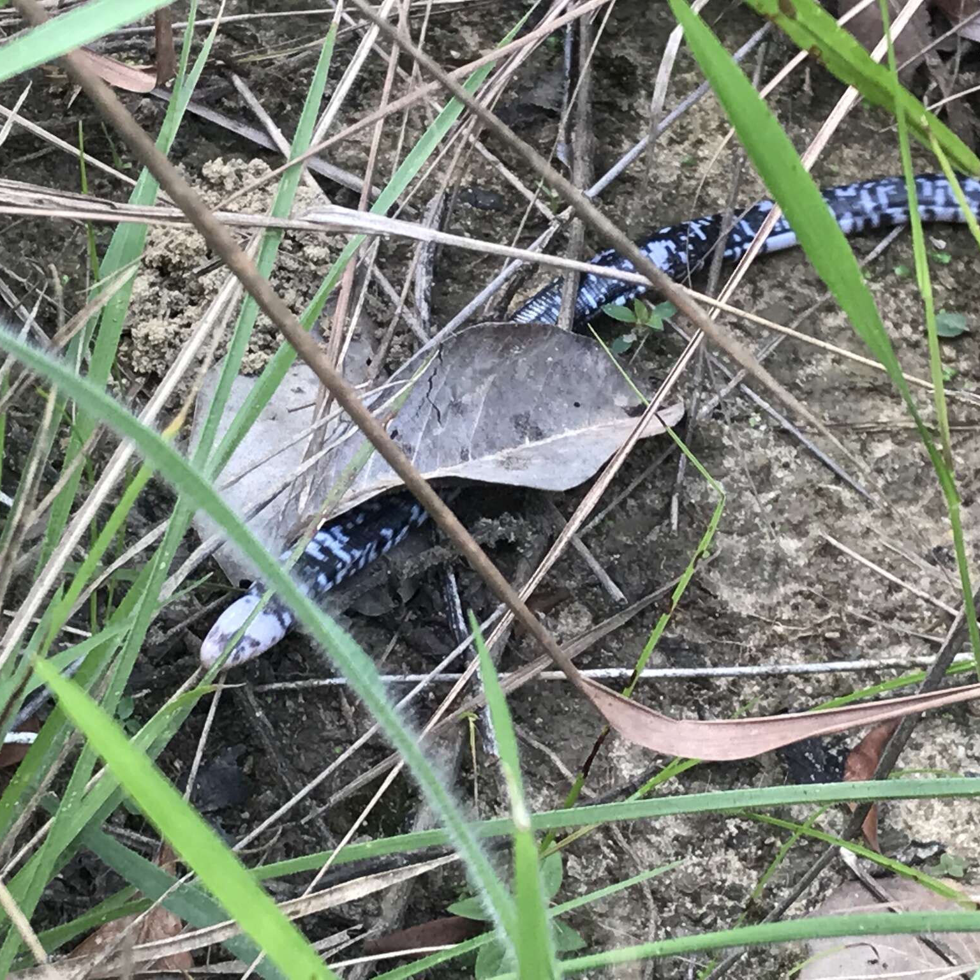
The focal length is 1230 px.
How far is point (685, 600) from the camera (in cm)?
47.5
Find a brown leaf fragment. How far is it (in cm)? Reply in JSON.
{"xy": [867, 770], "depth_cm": 41.4}
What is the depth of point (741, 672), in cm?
44.6
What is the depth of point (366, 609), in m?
0.462
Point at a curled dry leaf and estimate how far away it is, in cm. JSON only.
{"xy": [834, 719], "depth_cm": 31.3}
